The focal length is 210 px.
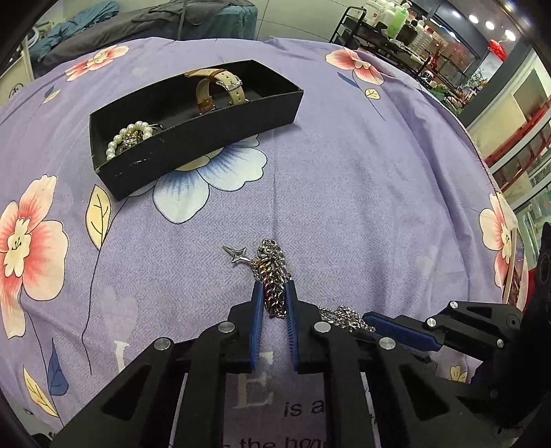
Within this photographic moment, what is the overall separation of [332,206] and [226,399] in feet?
0.518

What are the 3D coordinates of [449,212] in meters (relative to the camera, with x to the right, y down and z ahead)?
(0.213, -0.024, 0.193)

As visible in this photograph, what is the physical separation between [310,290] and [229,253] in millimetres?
58

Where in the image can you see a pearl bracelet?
[128, 137]

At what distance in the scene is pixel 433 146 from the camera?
21.8cm

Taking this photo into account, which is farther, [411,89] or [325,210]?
[411,89]

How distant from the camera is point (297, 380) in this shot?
0.108 metres

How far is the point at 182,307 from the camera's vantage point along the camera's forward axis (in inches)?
4.50

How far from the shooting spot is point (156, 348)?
6.3cm

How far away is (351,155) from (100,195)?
0.784ft

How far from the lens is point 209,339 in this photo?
7.1 centimetres

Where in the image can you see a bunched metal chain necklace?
(271, 272)

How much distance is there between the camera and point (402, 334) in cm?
10.5

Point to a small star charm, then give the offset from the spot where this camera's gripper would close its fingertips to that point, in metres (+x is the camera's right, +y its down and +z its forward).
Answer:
(238, 254), offset (-0.024, -0.020, 0.006)

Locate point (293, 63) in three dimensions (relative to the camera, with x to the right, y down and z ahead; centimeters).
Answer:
(3.2, -29.6, 28.3)

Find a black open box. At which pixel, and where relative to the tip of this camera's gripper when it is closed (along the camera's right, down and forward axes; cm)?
(193,134), offset (-6.2, -10.9, 1.0)

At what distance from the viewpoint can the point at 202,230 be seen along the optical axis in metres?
0.139

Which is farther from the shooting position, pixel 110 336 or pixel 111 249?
pixel 111 249

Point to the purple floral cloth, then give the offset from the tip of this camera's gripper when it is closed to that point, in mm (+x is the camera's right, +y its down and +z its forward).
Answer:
(362,172), offset (85, -93, 58)

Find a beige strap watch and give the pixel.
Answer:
(216, 86)

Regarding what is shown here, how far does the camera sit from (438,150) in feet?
0.706

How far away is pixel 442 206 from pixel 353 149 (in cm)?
13.2

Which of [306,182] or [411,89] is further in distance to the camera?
[411,89]
